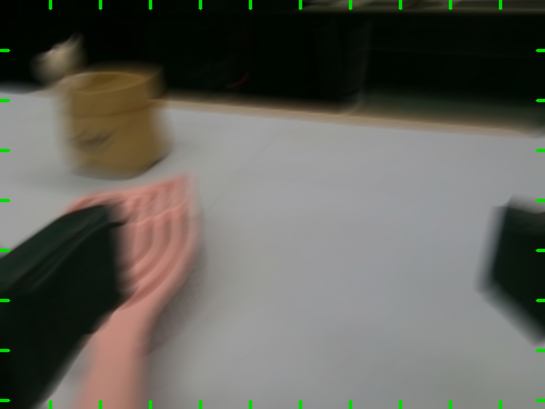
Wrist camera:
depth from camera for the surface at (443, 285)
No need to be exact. 201 mm.
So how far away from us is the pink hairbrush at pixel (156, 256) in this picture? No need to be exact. 177 mm.
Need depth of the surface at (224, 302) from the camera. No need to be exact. 195 mm.
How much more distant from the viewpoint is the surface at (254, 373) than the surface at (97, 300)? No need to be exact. 84 mm.
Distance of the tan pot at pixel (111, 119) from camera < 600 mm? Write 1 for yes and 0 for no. 1
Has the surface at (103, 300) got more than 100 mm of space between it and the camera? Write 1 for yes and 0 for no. 0
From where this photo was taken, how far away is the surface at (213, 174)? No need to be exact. 318 mm.
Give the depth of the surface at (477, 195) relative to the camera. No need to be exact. 279 mm.
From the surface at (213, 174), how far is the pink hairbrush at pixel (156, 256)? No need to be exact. 150 mm.
